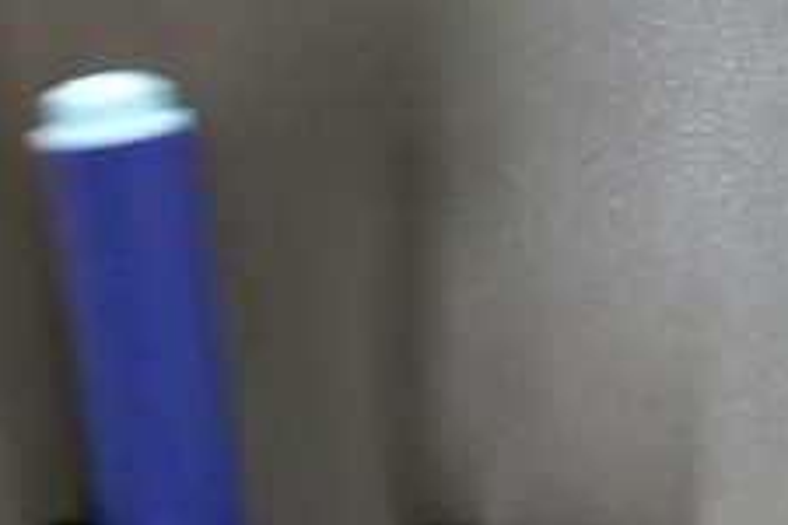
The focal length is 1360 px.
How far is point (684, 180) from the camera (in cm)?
14.4
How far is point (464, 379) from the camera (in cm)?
14.8
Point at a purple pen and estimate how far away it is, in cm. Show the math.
Location: (113, 141)
Edges: (96, 508), (235, 491)
Span in the image = sqrt((235 - 96)^2 + (508 - 491)^2) = 140 px
Real span ≈ 1.4 cm
Depth = focal length * real span / span in the image = 1360 * 1.4 / 140 = 13.6 cm
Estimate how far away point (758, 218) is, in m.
0.145
